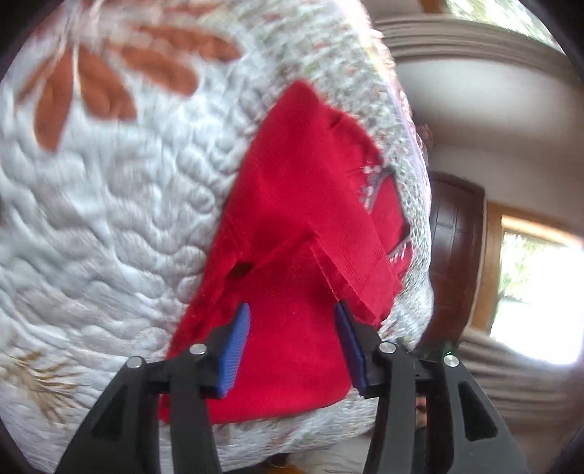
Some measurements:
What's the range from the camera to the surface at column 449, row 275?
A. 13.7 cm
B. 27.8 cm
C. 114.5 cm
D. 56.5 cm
C. 114.5 cm

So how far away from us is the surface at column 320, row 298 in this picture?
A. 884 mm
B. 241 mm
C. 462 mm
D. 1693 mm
B. 241 mm

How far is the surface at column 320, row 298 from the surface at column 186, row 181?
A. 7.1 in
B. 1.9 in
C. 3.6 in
A. 7.1 in

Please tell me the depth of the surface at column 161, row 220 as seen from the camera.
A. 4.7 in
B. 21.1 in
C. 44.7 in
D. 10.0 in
A. 4.7 in

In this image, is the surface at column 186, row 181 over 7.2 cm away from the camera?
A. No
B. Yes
B. Yes

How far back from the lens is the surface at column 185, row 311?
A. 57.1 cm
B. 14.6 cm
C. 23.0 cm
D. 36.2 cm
B. 14.6 cm

